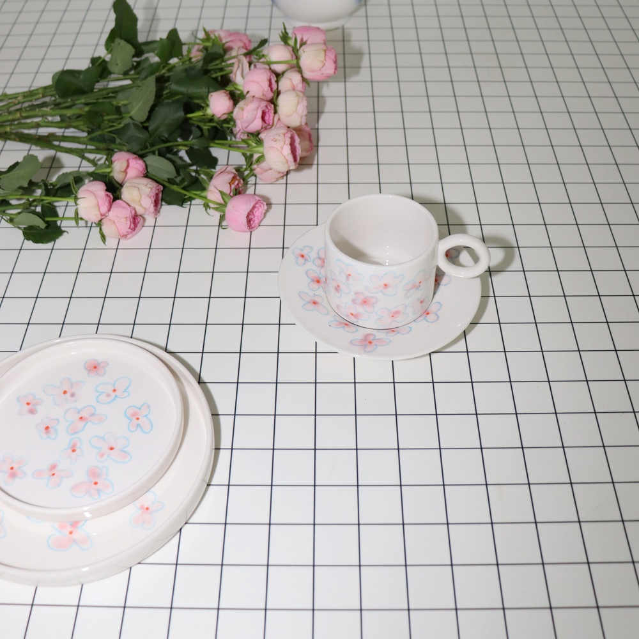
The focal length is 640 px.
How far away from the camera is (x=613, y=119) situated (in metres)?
1.02

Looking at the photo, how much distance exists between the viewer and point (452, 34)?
3.84ft

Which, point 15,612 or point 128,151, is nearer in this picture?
point 15,612

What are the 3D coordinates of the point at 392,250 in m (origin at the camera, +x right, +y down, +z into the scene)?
(0.08, -0.08, 0.73)

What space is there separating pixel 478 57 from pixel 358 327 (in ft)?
2.27

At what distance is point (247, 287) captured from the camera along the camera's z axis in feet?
2.60

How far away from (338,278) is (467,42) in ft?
2.36

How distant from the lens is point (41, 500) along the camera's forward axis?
573 millimetres

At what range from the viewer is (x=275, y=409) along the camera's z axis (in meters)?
0.68

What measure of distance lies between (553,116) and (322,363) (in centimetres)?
60

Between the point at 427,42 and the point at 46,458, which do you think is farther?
the point at 427,42

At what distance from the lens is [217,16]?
1201 millimetres

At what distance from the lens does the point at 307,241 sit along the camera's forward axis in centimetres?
75

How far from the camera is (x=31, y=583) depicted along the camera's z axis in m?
0.55

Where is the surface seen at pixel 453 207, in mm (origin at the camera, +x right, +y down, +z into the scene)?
(182, -151, 875)

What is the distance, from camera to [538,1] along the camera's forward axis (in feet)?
4.15

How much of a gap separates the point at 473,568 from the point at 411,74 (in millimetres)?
816

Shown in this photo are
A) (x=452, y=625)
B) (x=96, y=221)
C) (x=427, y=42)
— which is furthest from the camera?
(x=427, y=42)

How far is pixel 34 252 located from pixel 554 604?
2.39ft

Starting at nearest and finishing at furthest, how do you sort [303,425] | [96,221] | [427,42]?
[303,425]
[96,221]
[427,42]

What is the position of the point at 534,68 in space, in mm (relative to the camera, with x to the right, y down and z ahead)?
(369, -432, 1107)

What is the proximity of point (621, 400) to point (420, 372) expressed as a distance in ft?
0.70
